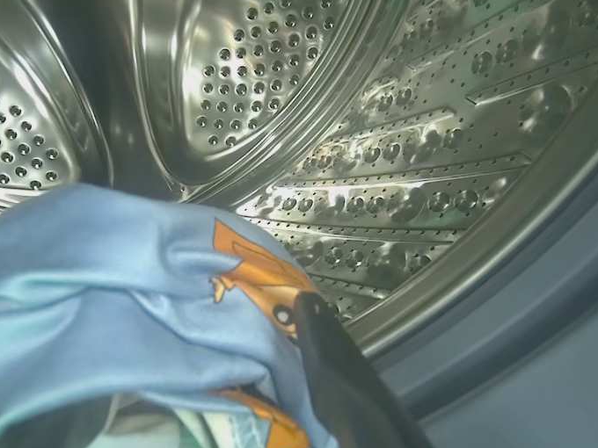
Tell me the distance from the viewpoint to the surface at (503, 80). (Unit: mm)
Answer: 279 mm
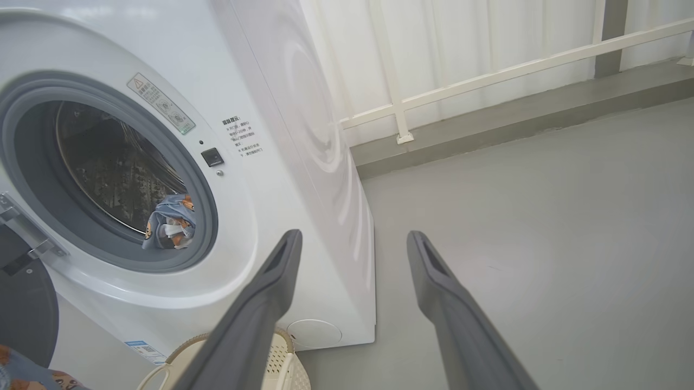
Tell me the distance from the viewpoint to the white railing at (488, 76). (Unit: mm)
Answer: 1092 mm
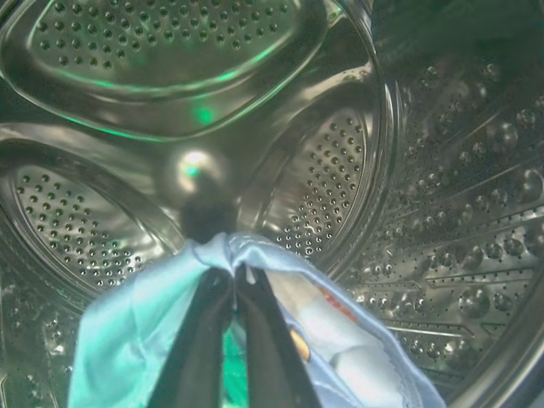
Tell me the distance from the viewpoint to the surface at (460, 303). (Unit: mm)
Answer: 267 mm
